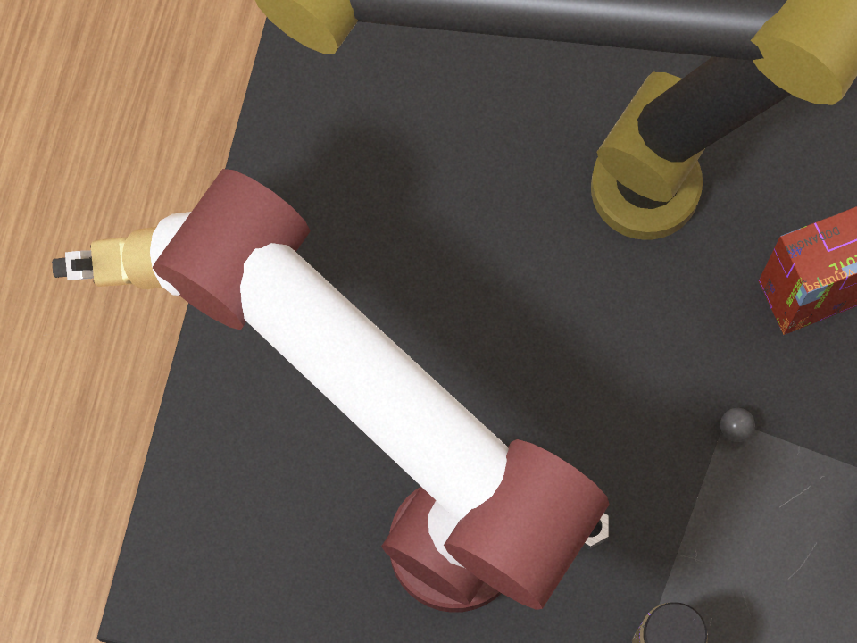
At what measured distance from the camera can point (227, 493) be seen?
2.37 metres

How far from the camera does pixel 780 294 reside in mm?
2374

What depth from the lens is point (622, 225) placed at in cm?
242.8

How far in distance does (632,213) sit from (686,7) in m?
0.56

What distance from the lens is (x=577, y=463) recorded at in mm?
2384

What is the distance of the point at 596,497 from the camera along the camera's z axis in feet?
6.58

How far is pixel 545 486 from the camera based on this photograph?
198.6 centimetres

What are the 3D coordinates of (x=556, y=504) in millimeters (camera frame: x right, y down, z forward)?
(116, 165, 1983)

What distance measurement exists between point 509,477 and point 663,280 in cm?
51.7

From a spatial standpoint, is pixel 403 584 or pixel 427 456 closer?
pixel 427 456

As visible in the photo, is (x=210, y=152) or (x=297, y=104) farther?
(x=210, y=152)

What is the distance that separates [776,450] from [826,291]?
0.642 ft

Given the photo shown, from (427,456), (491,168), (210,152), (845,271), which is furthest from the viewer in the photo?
(210,152)

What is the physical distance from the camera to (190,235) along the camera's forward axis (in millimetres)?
2108

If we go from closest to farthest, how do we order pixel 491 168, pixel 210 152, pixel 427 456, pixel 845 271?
pixel 427 456
pixel 845 271
pixel 491 168
pixel 210 152

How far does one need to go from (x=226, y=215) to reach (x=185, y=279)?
7.2 cm

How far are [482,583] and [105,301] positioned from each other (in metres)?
1.17

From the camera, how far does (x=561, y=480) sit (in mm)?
1987

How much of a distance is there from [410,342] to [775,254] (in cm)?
40.9

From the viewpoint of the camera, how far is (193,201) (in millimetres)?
3277

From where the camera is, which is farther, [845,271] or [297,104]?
[297,104]

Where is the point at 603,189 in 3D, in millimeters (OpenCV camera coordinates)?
(193, -146, 2436)

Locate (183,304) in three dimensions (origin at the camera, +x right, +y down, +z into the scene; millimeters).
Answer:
(-360, -24, 3231)
